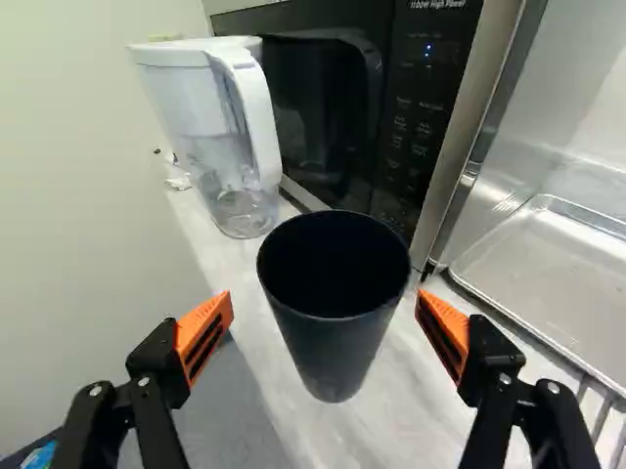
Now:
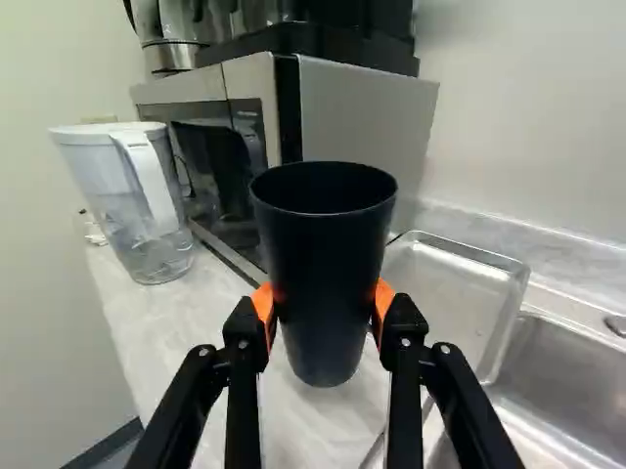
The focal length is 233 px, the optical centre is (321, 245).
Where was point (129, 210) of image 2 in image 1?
[224, 156]
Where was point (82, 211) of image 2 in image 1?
[157, 151]
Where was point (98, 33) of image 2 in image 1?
out of view
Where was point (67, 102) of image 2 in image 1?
[131, 19]
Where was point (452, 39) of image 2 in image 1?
out of view
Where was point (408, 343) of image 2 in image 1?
on the gripper
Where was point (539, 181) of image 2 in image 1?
out of view
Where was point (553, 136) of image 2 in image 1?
out of view
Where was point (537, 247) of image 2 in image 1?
out of view
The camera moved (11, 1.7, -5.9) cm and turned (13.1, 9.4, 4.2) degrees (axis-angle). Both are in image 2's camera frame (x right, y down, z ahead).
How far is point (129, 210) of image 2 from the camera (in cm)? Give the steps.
Match in image 1: (224, 156)
Lens distortion: small
With the camera's turn undone = (224, 156) rotated by (-13.1, -9.4, -4.2) degrees = (178, 217)
Shift in x = 178 - 129 = 49 px
Pixels from centre = 178 - 321 = -143 px
Depth = (focal length · move right - pixels from centre · move ahead) / shift = (233 · 11 - (-143) · (-5.9)) / 49 = (2563 - 843.7) / 49 = 1719.3 / 49 = 35.1 cm
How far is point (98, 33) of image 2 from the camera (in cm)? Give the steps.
Match in image 1: out of view, so can't triangulate
Estimated depth ≈ 52.4 cm
